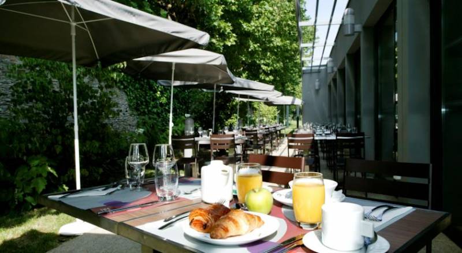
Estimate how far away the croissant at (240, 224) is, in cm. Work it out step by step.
Opposite edges: (209, 231), (263, 221)
True size ≈ 15.6 cm
Size in pixels = √((263 - 209)² + (231 - 221)²) = 55 px
Focal length ≈ 330 px
Depth = focal length · true size / size in pixels = 330 · 15.6 / 55 = 93.6 cm
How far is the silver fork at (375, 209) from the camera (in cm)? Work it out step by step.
Opposite edges: (364, 216), (394, 207)
True size ≈ 11.4 cm
Size in pixels = √((394 - 364)² + (216 - 207)²) = 31 px
Depth = focal length · true size / size in pixels = 330 · 11.4 / 31 = 121.4 cm
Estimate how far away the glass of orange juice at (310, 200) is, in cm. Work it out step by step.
Opposite edges: (308, 171), (308, 229)
True size ≈ 18.6 cm
Size in pixels = 229 - 171 = 58 px
Depth = focal length · true size / size in pixels = 330 · 18.6 / 58 = 105.8 cm
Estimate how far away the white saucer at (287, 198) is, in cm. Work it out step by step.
Opposite edges: (273, 197), (345, 198)
True size ≈ 29.9 cm
Size in pixels = √((345 - 273)² + (198 - 197)²) = 72 px
Depth = focal length · true size / size in pixels = 330 · 29.9 / 72 = 137.0 cm
